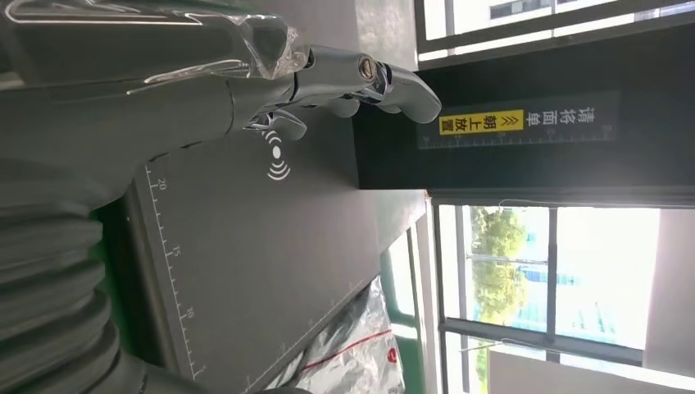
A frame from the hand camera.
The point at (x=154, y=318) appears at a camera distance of 8 inches.
